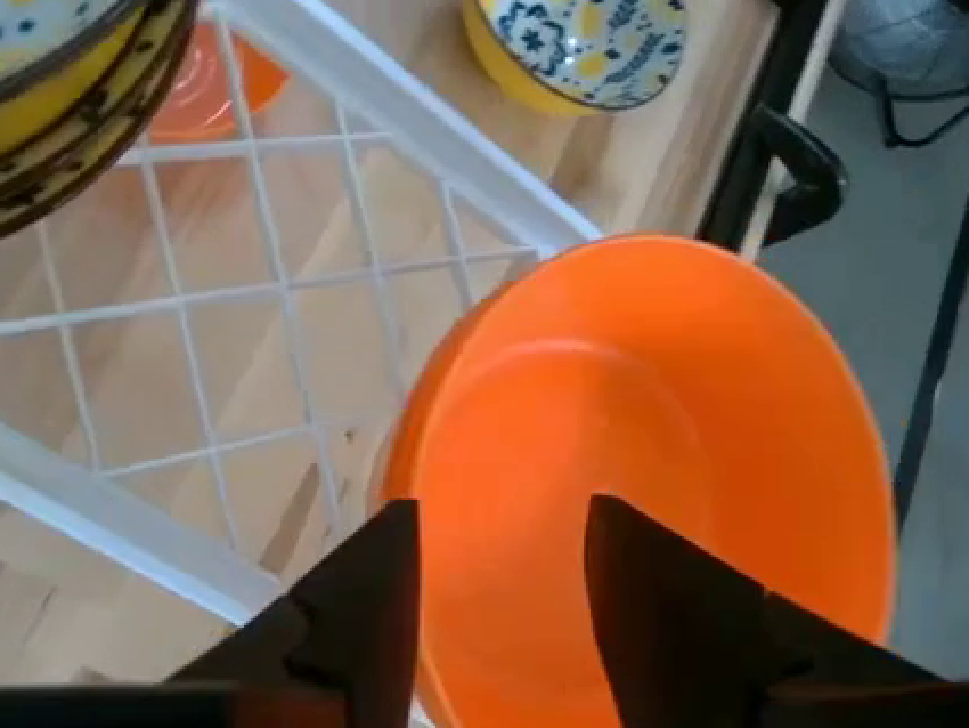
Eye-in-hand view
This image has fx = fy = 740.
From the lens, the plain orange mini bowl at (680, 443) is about 19 cm away.
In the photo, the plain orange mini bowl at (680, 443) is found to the right of the gripper.
